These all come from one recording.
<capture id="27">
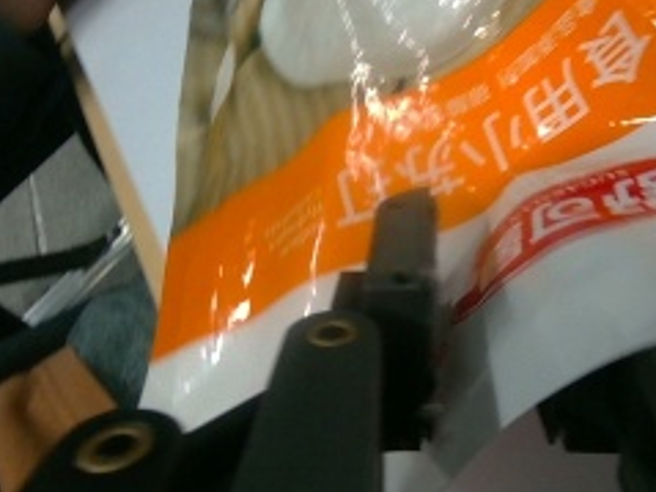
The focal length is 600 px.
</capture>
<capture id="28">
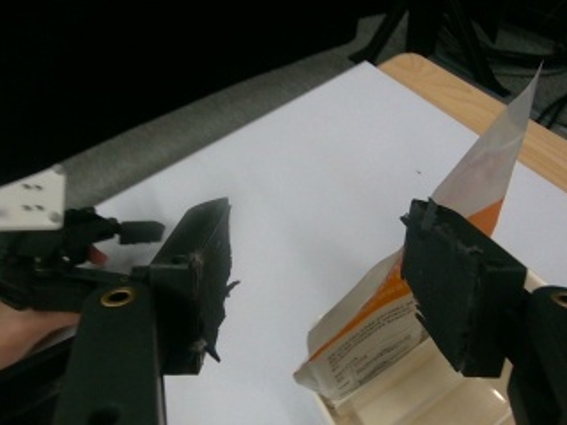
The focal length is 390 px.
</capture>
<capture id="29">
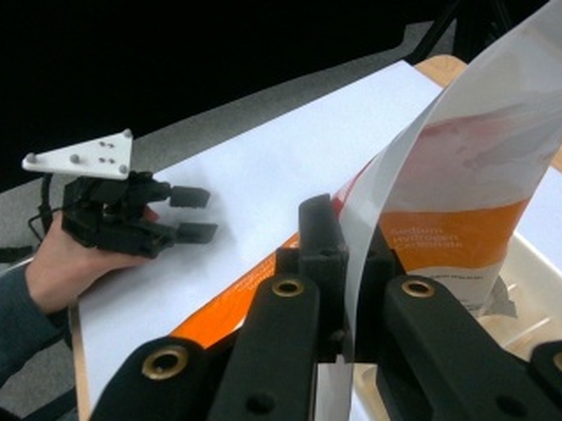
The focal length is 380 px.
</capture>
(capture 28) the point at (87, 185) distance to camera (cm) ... 136
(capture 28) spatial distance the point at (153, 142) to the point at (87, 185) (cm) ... 28
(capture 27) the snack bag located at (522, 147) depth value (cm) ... 11
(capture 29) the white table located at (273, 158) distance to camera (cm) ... 47
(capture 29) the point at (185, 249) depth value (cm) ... 42
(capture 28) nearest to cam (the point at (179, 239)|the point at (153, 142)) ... point at (179, 239)
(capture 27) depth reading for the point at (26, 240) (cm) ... 162
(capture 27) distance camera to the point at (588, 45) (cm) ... 11
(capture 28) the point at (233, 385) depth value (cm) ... 30
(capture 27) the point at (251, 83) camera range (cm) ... 19
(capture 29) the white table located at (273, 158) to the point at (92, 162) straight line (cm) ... 21
